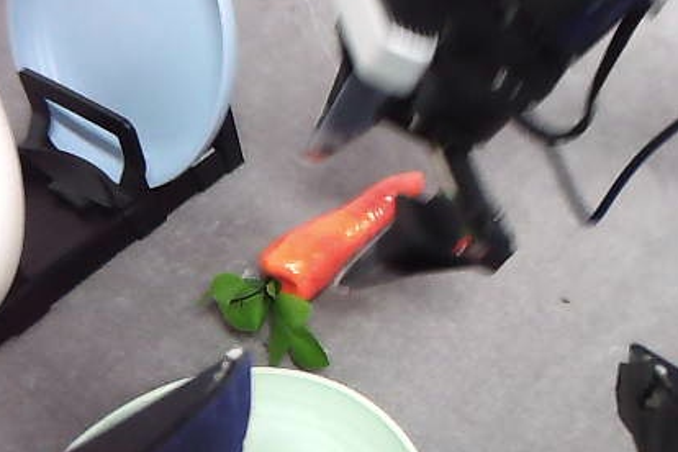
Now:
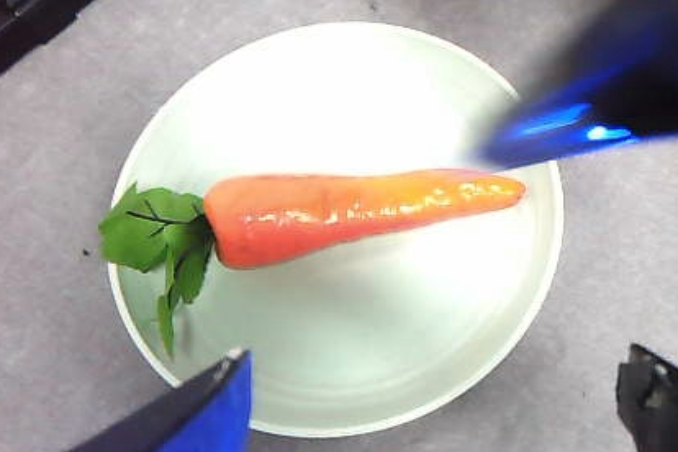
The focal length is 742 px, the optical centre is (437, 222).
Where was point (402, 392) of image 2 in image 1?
out of view
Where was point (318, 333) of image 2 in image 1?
out of view
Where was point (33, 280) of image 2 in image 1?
out of view
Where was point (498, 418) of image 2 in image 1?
out of view
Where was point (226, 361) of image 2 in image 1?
on the gripper
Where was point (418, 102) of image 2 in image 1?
[308, 441]
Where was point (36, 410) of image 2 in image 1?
out of view
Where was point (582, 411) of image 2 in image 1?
out of view
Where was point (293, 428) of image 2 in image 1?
out of view
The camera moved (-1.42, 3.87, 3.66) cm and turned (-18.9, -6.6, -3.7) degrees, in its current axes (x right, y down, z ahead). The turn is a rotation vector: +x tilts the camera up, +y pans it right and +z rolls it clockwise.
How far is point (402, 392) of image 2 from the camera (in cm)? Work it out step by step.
In image 1: out of view, so can't triangulate
Estimated depth ~ 31.1 cm
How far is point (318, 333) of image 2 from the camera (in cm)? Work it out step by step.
In image 1: out of view, so can't triangulate
Estimated depth ~ 32.9 cm
